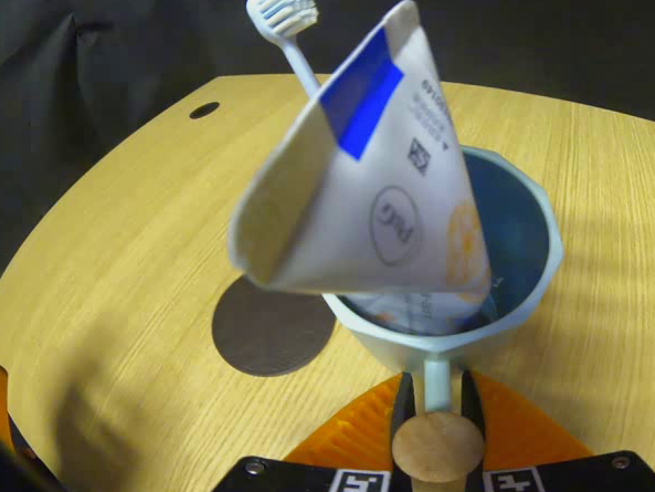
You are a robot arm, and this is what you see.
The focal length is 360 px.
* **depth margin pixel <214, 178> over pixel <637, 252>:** 19 cm.
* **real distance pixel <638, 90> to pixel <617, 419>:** 37 cm.
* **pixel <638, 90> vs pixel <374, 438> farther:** Pixel <638, 90>.
